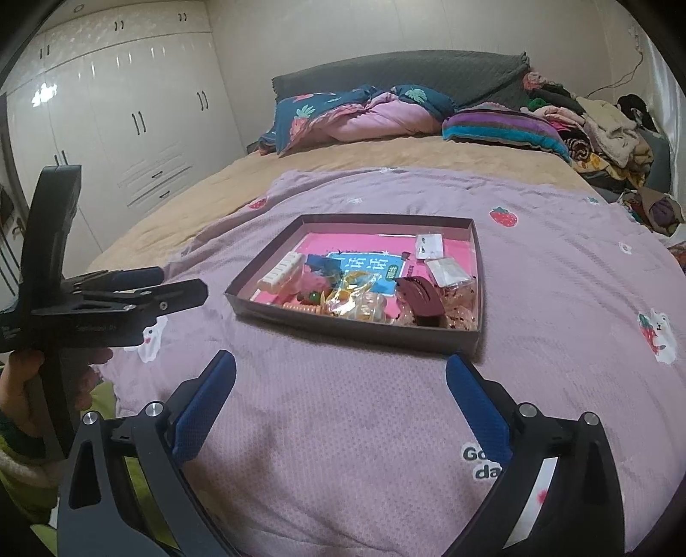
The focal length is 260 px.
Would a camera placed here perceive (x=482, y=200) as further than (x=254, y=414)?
Yes

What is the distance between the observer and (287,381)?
25.1cm

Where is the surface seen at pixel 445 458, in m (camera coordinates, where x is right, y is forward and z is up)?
(0.083, 0.162, -0.140)

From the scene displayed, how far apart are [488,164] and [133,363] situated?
40.26 inches

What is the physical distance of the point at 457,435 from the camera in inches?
6.88

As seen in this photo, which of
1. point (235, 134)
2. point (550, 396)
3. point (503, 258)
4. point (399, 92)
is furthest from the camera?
point (235, 134)

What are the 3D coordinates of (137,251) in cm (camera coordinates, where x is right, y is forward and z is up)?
(-68.8, 69.4, 10.1)

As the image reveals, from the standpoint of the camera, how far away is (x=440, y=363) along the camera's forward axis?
232 millimetres

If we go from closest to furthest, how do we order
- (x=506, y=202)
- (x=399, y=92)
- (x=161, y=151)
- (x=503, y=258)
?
(x=503, y=258) < (x=506, y=202) < (x=399, y=92) < (x=161, y=151)

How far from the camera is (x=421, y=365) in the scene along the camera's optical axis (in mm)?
235

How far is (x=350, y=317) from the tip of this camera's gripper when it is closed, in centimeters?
15.9

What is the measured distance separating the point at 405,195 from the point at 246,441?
533 millimetres

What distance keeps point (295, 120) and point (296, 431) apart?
143.4 cm

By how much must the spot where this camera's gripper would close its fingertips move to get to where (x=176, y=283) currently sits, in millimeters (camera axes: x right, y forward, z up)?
(-107, 17, 35)

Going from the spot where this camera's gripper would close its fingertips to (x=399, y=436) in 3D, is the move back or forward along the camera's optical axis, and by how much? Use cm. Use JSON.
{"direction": "forward", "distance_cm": 5.9}

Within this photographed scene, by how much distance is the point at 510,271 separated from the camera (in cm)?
30.8

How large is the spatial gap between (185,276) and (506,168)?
3.021 feet

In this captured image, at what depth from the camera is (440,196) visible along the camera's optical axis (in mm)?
518

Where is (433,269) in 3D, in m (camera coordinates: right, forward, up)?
(0.115, 0.315, 0.015)

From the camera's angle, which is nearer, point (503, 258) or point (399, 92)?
point (503, 258)

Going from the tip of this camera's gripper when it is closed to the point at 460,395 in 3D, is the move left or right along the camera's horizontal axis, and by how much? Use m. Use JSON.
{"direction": "right", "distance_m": 0.050}

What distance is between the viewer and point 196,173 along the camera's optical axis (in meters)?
2.17

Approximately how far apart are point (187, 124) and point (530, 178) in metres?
2.73

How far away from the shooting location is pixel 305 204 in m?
0.59

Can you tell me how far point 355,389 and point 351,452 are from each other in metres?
0.06

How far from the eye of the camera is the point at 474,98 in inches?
54.66

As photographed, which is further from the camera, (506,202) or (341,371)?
(506,202)
